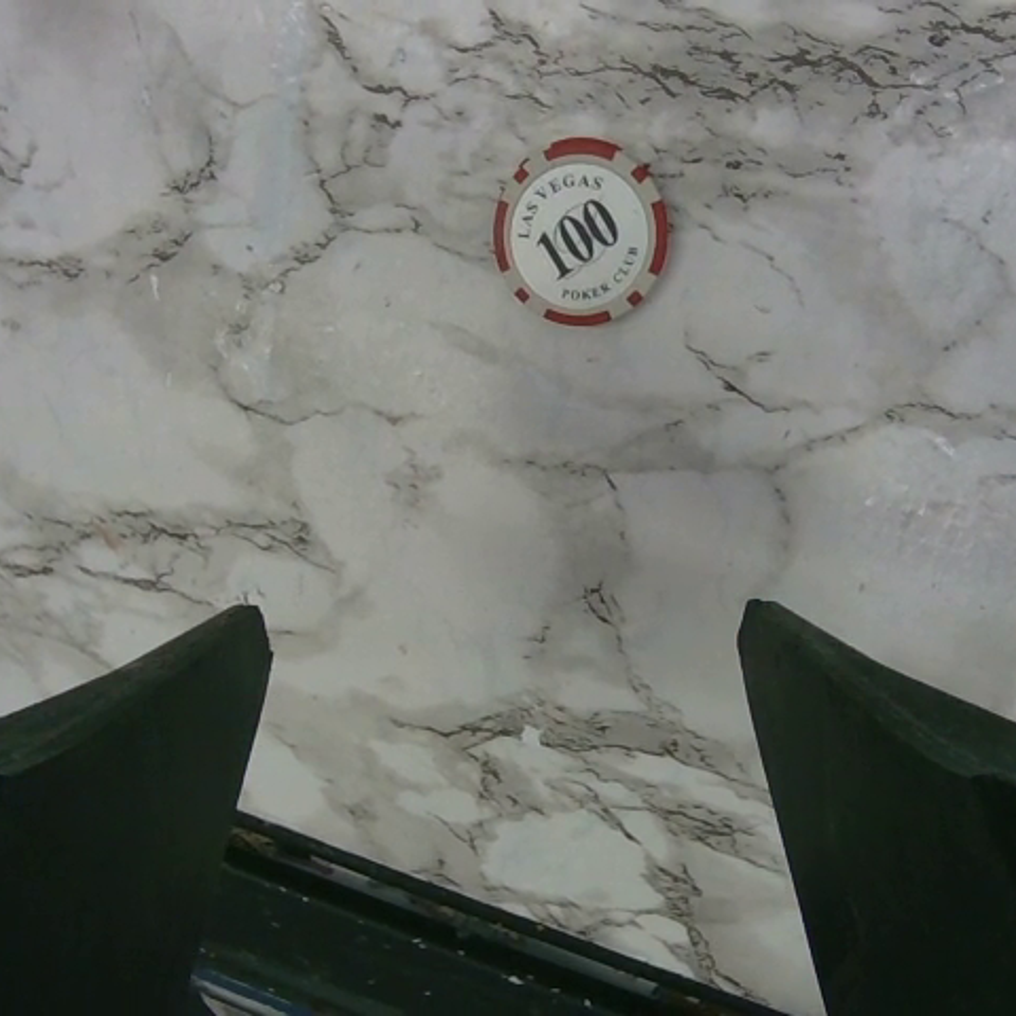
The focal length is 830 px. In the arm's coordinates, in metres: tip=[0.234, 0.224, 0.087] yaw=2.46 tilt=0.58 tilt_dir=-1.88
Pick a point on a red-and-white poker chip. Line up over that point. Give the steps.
Red-and-white poker chip: pixel (581, 221)
Where the gripper would land: (580, 494)
Error right in the picture ≈ 0.001 m
Error up in the picture ≈ 0.068 m
Picture right, in the arm's axes = (cos(yaw), sin(yaw)) = (cos(2.46), sin(2.46)) = (-0.777, 0.630)
Picture up, in the arm's axes = (-sin(yaw), cos(yaw)) = (-0.630, -0.777)
Move = error right × picture right + error up × picture up = 0.001 × (-0.777, 0.630) + 0.068 × (-0.630, -0.777) = (-0.044, -0.052) m
Goal = tip + move = (0.234, 0.224) + (-0.044, -0.052) = (0.190, 0.172) m
Distance to move = √((-0.044)² + (-0.052)²) = 0.068 m
Lined up already (within 0.02 m)? 0.068 ≥ 0.02, so no
